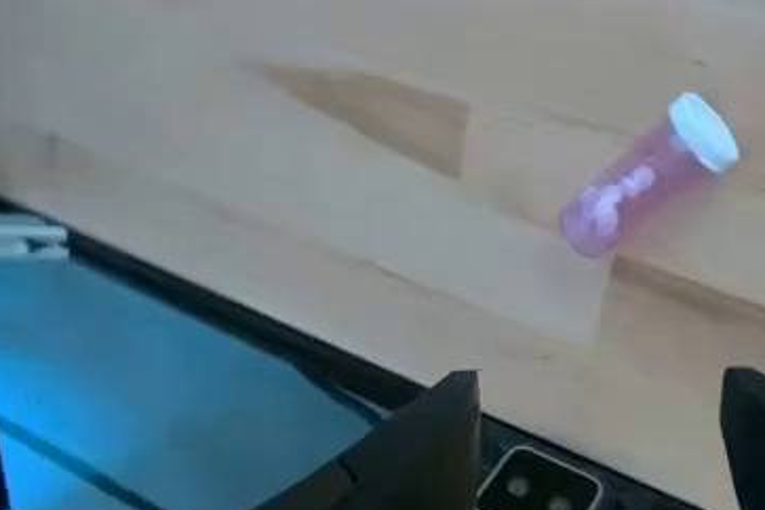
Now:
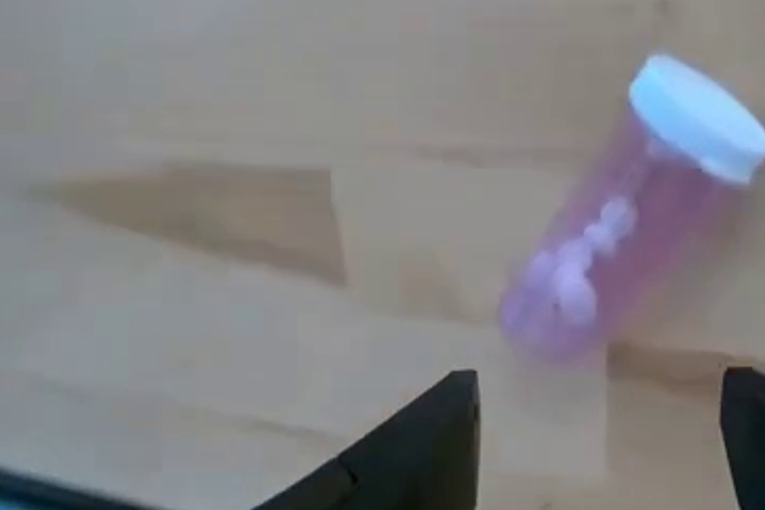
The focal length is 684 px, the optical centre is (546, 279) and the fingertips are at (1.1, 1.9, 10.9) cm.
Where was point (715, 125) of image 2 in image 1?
[711, 139]
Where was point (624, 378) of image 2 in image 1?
[623, 279]
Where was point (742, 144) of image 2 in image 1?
[723, 153]
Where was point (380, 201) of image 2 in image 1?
[497, 132]
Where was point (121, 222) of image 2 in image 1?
[308, 102]
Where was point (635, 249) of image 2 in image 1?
[649, 200]
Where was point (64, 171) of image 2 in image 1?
[277, 57]
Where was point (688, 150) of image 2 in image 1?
[693, 149]
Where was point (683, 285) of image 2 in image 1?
[671, 228]
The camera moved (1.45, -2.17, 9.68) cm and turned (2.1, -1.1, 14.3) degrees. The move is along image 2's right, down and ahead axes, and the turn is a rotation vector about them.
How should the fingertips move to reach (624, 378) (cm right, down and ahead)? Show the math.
In image 1: (623, 279)
Lens distortion: small
With the camera's turn undone = (623, 279) rotated by (-2.1, 1.1, -14.3) degrees = (637, 283)
Disparity in y = 283 − 378 = -95 px
Pixels from centre = 283 − 279 = 4 px
Depth = (focal length × move down − pixels from centre × move ahead) / disparity = (684 × (-2.17) − 4 × 9.68) / (-95) = (-1484.28 − 38.72) / (-95) = -1523 / (-95) = 16.0 cm
Right of the camera = (x − centre x) × depth / focal length = (624 − 546) × 16.0 / 684 = 1.8 cm
Down from the camera = (y − centre y) × depth / focal length = (378 − 279) × 16.0 / 684 = 2.3 cm
From the fingertips = (right, down, depth) − fingertips = (1.8, 2.3, 16.0) − (1.1, 1.9, 10.9) = (0.7, 0.4, 5.1) cm
Between the fingers? no
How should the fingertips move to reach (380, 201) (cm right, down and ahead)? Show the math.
In image 1: (497, 132)
Lens distortion: small
With the camera's turn undone = (497, 132) rotated by (-2.1, 1.1, -14.3) degrees = (479, 173)
Disparity in x = 479 − 380 = 99 px
Pixels from centre = 479 − 546 = -67 px
Depth = (focal length × move right − pixels from centre × move ahead) / disparity = (684 × 1.45 − (-67) × 9.68) / 99 = (991.8 − (-648.56)) / 99 = 1640.36 / 99 = 16.6 cm
Right of the camera = (x − centre x) × depth / focal length = (380 − 546) × 16.6 / 684 = -4.0 cm
Down from the camera = (y − centre y) × depth / focal length = (201 − 279) × 16.6 / 684 = -1.9 cm
From the fingertips = (right, down, depth) − fingertips = (-4.0, -1.9, 16.6) − (1.1, 1.9, 10.9) = (-5.1, -3.8, 5.7) cm
Between the fingers? no
